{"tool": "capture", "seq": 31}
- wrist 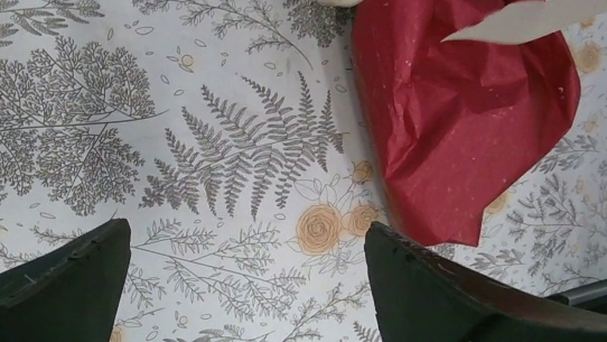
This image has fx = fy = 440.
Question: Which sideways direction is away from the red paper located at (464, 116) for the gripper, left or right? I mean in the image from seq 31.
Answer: left

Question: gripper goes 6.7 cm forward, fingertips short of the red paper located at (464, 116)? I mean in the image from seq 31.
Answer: Yep

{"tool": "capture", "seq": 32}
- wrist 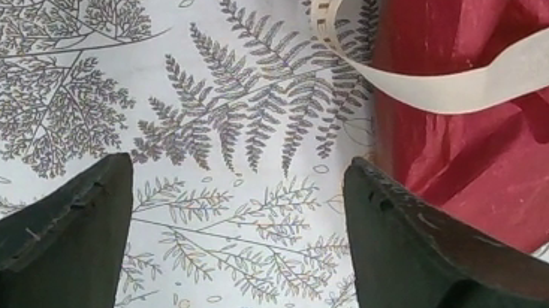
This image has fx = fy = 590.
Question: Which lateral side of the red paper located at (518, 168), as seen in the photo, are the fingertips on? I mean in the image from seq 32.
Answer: left

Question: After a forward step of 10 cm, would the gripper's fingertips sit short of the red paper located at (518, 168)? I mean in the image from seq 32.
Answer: Nope

